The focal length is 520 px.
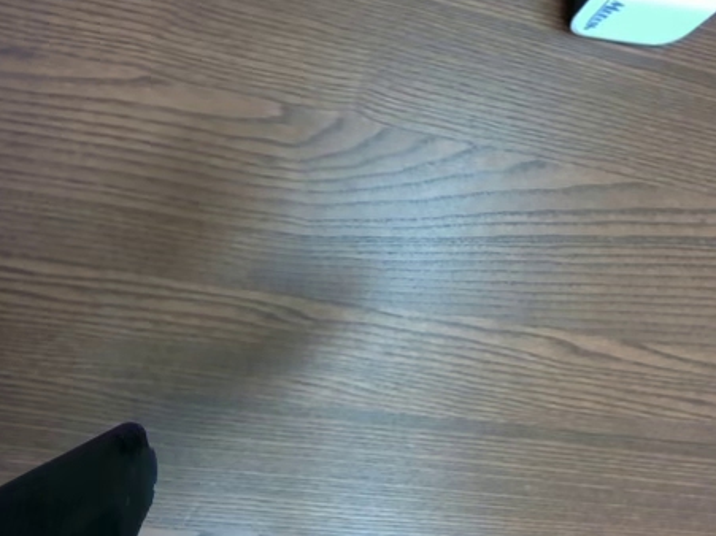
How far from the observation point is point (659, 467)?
0.381 m

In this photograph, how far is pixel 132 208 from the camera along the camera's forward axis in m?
0.331

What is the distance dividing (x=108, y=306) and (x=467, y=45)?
0.951 feet

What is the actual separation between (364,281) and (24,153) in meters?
0.217

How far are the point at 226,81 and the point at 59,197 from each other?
12.2 cm

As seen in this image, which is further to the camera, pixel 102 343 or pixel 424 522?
pixel 424 522

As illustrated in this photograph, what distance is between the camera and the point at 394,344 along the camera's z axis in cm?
35.3

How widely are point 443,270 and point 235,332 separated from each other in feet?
0.473

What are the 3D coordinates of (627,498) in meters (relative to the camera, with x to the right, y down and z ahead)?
(0.210, 0.180, 0.379)

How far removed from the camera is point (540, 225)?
36.1 centimetres

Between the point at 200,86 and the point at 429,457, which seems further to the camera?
the point at 429,457

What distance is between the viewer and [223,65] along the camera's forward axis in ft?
1.094

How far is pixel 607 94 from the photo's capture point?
1.188 feet

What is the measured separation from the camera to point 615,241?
0.368 m

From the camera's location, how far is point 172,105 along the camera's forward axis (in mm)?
331

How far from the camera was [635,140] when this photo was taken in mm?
366

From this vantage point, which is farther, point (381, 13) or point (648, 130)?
point (648, 130)

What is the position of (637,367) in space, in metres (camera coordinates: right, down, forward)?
(0.214, 0.076, 0.375)

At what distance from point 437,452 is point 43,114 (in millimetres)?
331

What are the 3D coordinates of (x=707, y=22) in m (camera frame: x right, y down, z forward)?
(0.266, -0.188, 0.369)

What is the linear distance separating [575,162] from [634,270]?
0.094 metres
